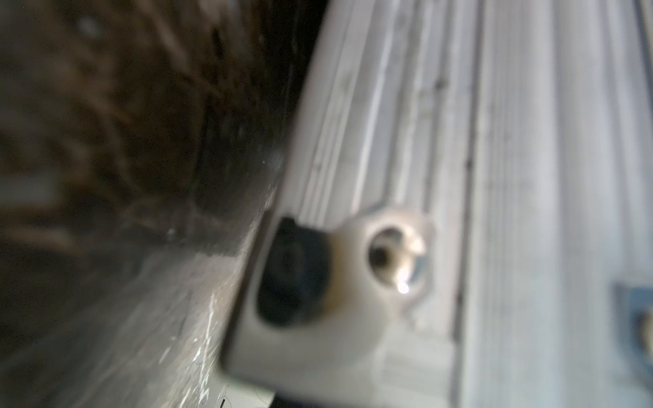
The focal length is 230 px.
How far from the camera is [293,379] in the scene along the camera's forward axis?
50 millimetres

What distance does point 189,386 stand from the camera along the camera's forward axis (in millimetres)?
111

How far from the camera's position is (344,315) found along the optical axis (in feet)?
0.17

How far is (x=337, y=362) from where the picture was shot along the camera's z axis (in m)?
0.05

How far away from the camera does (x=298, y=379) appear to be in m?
0.05

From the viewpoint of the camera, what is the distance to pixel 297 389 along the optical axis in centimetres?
5.0

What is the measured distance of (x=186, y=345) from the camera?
0.08 metres

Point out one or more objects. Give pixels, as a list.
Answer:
- silver case (512, 140)
